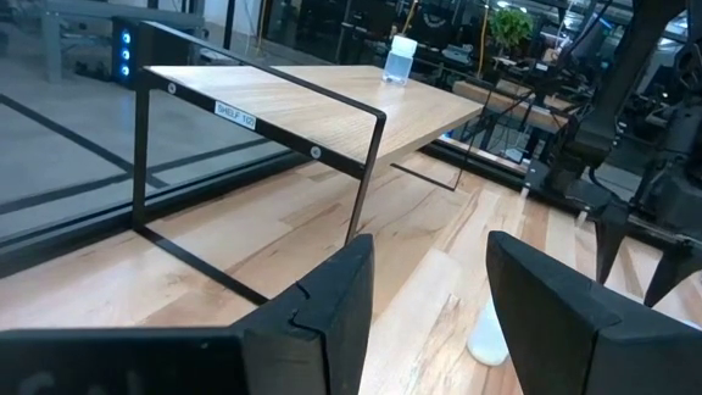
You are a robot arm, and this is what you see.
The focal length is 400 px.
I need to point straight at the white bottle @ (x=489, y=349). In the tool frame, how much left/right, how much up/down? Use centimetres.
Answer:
Right by 6.7 cm, then down by 18.1 cm.
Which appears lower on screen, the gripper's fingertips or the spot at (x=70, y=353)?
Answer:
The spot at (x=70, y=353).
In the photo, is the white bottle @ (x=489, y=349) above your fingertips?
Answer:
No.
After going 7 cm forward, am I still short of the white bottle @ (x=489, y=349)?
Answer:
Yes.
